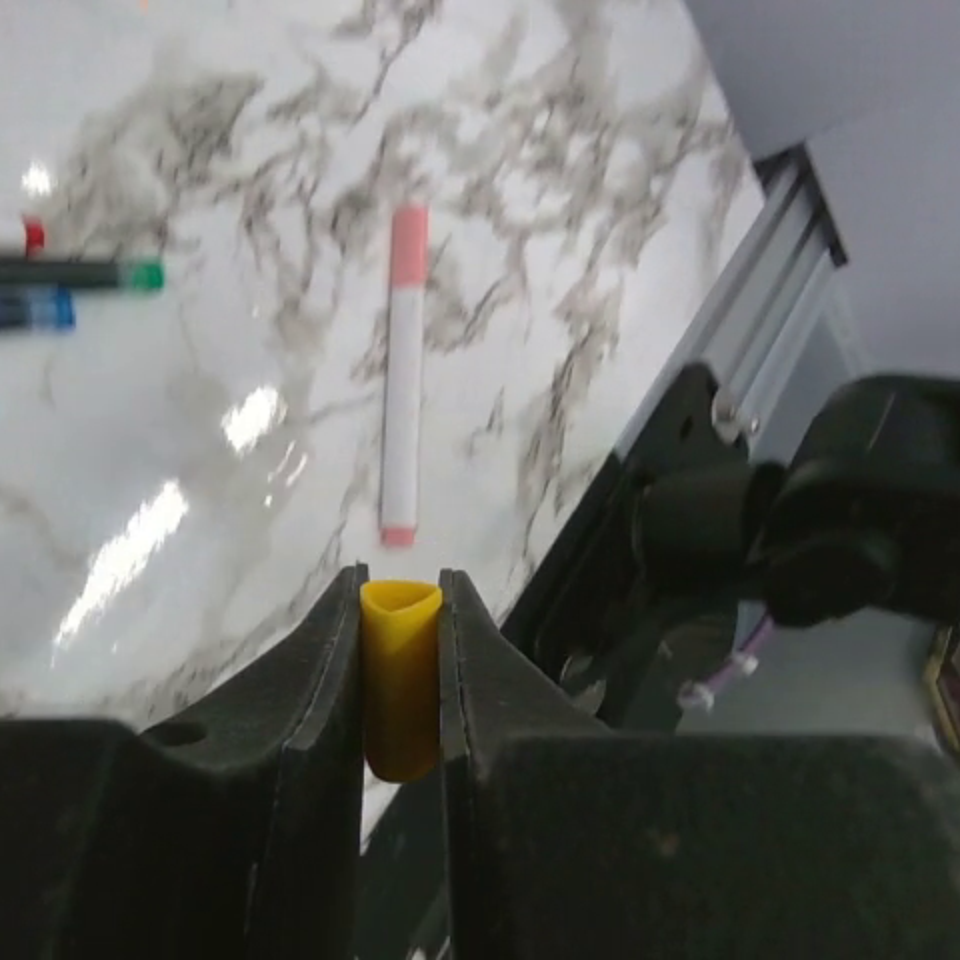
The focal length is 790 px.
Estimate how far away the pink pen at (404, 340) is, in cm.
29.0
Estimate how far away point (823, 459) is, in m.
0.278
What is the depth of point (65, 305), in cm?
20.2
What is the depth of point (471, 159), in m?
0.316
